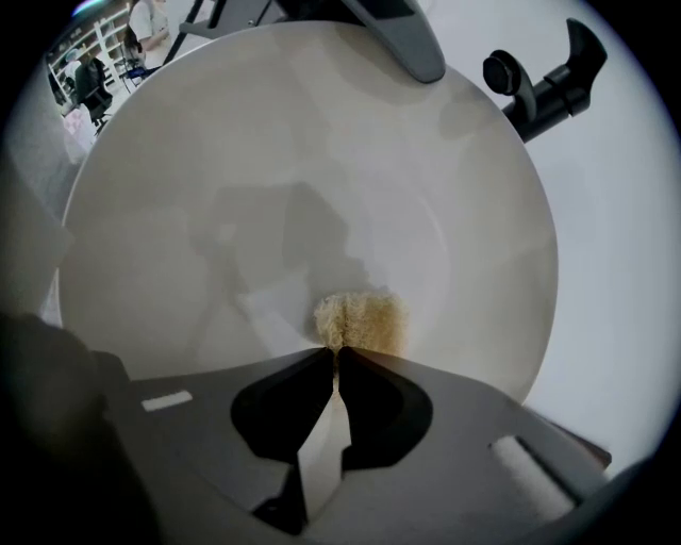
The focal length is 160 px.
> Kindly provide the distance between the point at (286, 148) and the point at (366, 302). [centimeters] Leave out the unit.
12.8
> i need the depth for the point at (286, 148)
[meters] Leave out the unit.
0.095
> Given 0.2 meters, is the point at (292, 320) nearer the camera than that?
Yes.
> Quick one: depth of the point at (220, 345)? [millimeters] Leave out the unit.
126
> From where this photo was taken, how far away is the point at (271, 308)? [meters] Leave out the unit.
0.125
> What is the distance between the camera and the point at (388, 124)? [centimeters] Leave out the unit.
9.3
